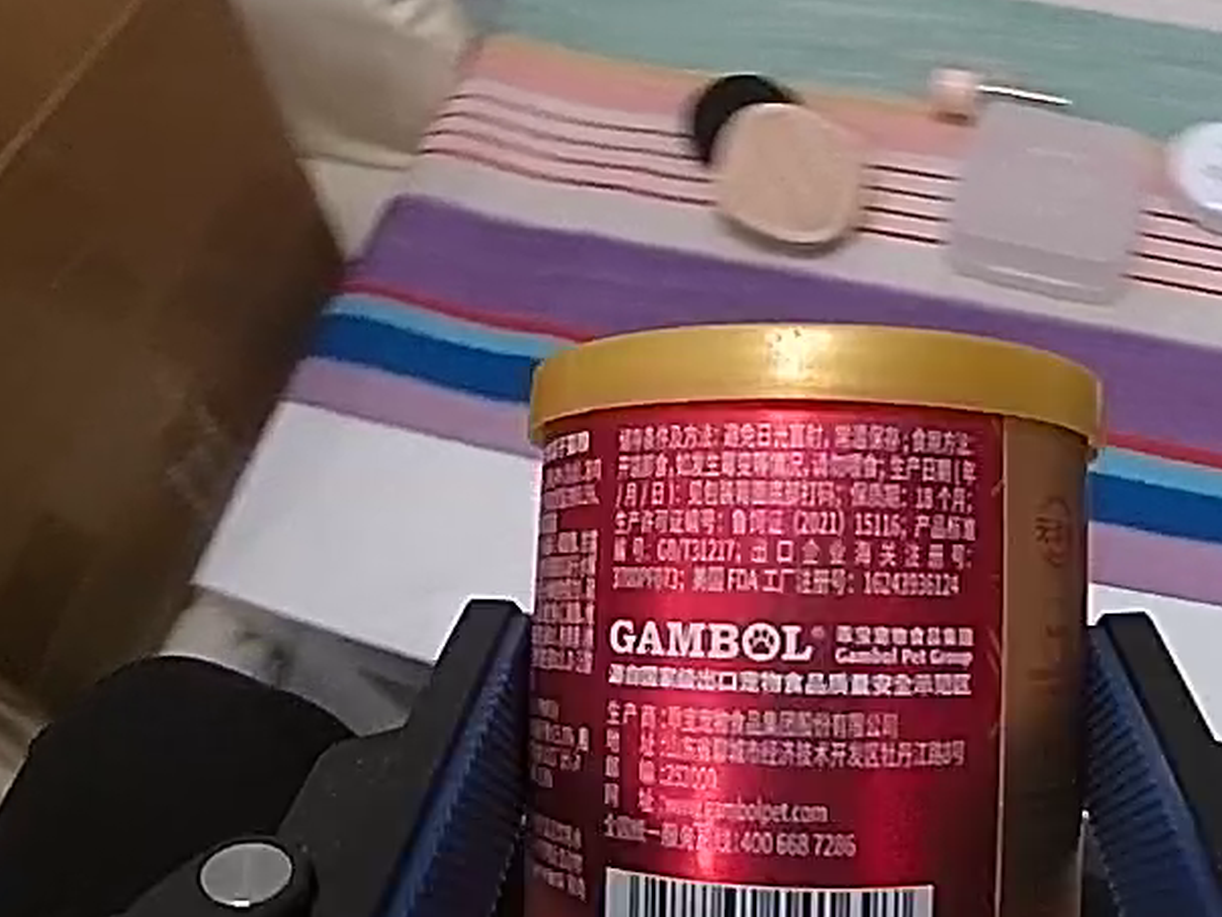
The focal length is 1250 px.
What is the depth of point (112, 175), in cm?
40.7
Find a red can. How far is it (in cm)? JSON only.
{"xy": [806, 697], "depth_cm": 9.2}
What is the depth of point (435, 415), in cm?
49.5
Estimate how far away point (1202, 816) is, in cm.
8.2
